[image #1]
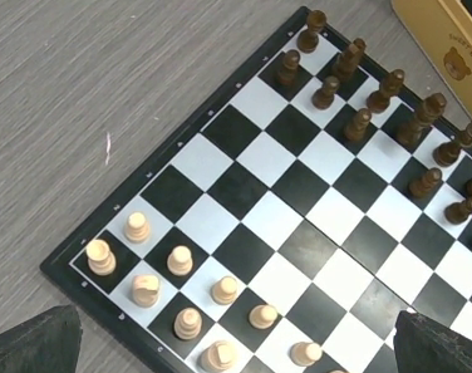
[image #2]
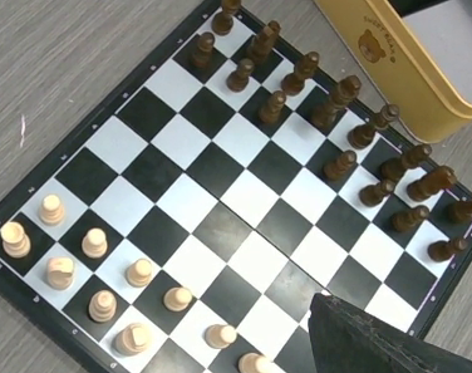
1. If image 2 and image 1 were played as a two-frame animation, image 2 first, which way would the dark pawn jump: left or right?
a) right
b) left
a
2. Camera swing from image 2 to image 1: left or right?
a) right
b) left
b
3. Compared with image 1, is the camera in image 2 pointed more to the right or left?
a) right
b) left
a
